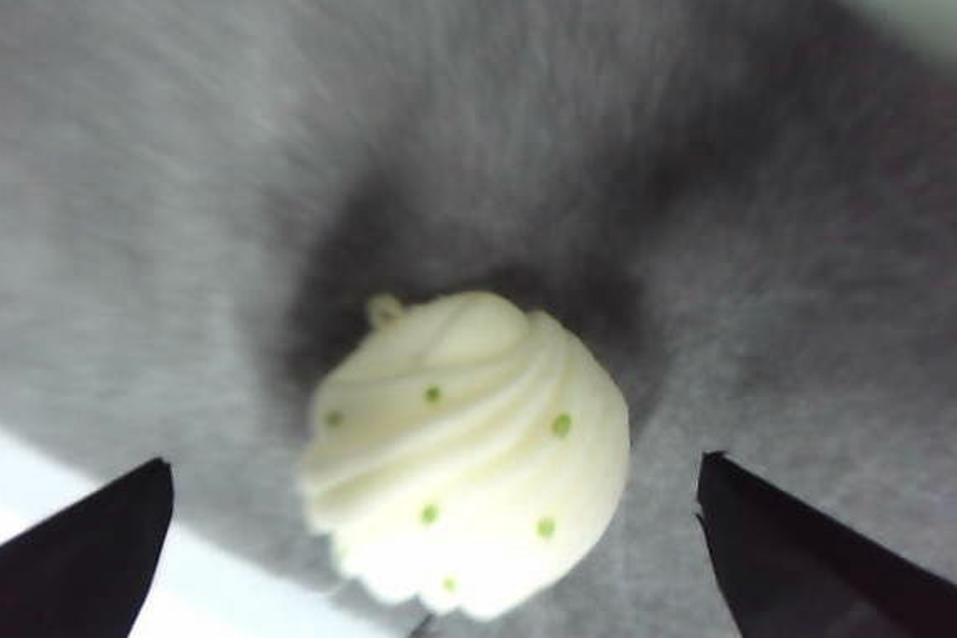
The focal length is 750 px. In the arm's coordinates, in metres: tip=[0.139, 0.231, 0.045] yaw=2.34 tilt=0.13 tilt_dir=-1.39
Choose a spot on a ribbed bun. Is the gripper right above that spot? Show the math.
Ribbed bun: at (464, 451)
Where the gripper would land: (441, 482)
Gap right in the picture ~ 0.003 m
Gap up in the picture ~ 0.006 m
Picture right, in the arm's axes = (cos(yaw), sin(yaw)) = (cos(2.34), sin(2.34)) = (-0.696, 0.718)
Picture up, in the arm's axes = (-sin(yaw), cos(yaw)) = (-0.718, -0.696)
Move = gap right * picture right + gap up * picture up = 0.003 * (-0.696, 0.718) + 0.006 * (-0.718, -0.696) = (-0.006, -0.002) m
New position = tip + move = (0.139, 0.231) + (-0.006, -0.002) = (0.133, 0.229) m
Distance to move = sqrt((-0.006)**2 + (-0.002)**2) = 0.006 m
Lined up (within 0.02 m)? 0.006 < 0.02, so yes
